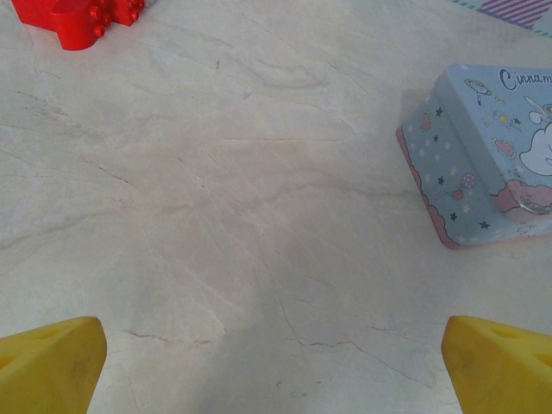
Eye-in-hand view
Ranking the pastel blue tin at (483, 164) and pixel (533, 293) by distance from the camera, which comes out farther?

pixel (533, 293)

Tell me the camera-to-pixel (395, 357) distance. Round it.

9 in

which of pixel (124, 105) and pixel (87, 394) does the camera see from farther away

pixel (124, 105)

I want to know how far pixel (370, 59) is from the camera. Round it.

14 in

